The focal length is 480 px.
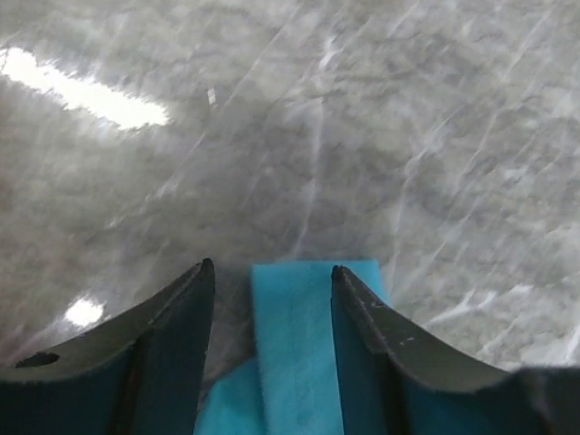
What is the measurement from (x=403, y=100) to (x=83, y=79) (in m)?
0.10

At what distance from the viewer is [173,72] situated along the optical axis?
5.62 inches

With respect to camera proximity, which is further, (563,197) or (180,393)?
(563,197)

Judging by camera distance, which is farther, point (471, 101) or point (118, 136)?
point (471, 101)

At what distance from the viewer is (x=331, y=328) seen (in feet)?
0.52

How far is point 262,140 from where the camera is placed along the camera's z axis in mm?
151

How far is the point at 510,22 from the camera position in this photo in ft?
0.53

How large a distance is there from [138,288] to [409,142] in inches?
3.98

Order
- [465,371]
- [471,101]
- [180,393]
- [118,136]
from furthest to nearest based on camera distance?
[471,101] > [118,136] > [180,393] > [465,371]

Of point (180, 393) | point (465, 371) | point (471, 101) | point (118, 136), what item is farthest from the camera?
point (471, 101)

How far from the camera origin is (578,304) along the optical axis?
0.608ft

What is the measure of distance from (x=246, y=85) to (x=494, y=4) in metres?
0.09

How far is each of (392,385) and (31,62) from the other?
0.429 feet

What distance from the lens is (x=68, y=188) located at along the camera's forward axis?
0.463 feet

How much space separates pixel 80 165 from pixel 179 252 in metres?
0.04

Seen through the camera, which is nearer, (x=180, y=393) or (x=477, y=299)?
(x=180, y=393)

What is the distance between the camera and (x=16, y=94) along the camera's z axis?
0.442 ft

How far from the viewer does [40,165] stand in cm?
13.9

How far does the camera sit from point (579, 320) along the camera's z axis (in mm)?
187

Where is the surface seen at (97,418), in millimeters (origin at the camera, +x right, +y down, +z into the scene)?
(-25, 26, 62)

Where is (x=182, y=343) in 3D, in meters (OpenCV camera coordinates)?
(-0.024, 0.029, 0.108)

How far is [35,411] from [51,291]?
4.24 inches

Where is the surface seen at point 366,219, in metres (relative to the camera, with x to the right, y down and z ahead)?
(0.026, 0.001, 0.162)
